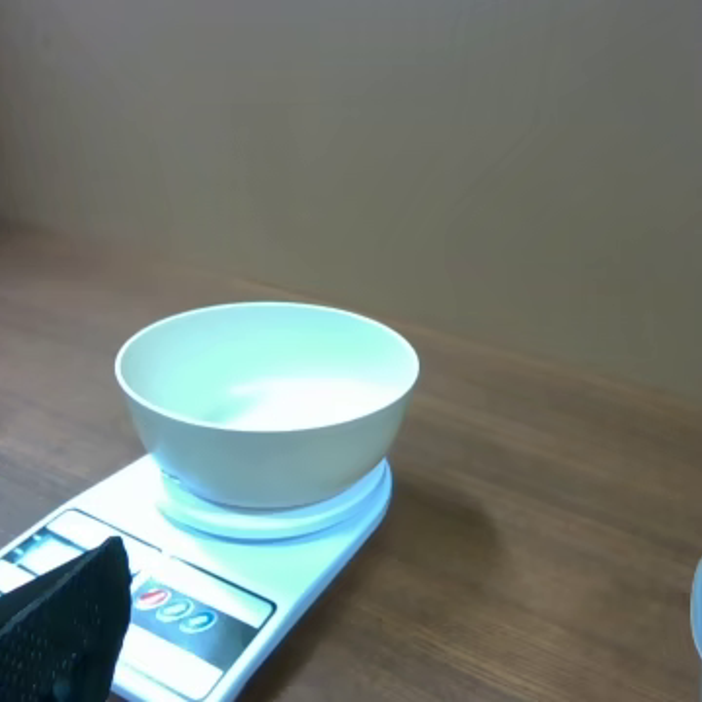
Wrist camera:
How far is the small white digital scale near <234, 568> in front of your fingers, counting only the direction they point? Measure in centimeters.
~17.1 centimeters.

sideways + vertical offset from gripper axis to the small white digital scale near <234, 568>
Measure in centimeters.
Left by 10.4 centimeters, down by 16.1 centimeters.

